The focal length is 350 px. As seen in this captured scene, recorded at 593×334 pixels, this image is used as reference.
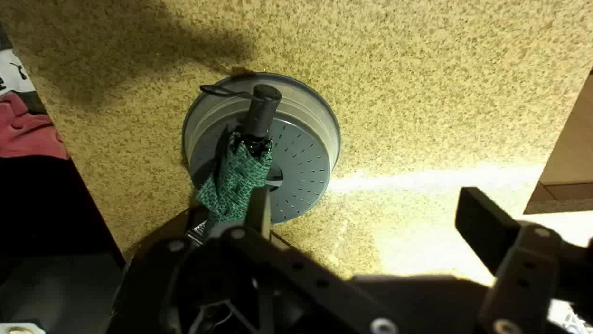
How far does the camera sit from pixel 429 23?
0.482 m

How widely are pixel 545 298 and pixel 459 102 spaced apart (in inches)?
21.12

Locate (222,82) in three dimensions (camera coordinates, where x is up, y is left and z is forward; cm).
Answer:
(12.5, 10.9, 51.6)

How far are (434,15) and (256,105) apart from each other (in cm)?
28.1

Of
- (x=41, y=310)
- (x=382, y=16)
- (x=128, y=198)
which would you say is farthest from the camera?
(x=41, y=310)

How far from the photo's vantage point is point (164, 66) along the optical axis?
503mm

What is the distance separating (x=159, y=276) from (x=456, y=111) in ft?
1.879

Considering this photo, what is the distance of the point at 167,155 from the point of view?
0.594m

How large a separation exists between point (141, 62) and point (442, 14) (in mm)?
425

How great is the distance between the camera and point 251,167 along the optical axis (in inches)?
17.51

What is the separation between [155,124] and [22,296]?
0.638 meters

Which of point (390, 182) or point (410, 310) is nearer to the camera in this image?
point (410, 310)

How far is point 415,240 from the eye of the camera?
0.754 meters

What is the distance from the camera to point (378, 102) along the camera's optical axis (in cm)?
55.2

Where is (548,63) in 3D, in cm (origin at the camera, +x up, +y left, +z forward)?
(15.6, -38.1, 52.3)

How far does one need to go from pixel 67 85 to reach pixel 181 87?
16.3cm

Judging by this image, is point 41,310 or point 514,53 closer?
point 514,53

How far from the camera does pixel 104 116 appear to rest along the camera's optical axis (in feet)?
1.788

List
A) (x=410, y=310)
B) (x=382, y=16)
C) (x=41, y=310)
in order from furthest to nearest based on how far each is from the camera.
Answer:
1. (x=41, y=310)
2. (x=382, y=16)
3. (x=410, y=310)

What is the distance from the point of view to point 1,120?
68.9cm

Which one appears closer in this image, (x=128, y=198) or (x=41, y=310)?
(x=128, y=198)

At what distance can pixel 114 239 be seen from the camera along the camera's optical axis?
2.327 feet

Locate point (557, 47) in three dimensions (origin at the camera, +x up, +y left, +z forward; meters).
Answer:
(0.176, -0.384, 0.509)
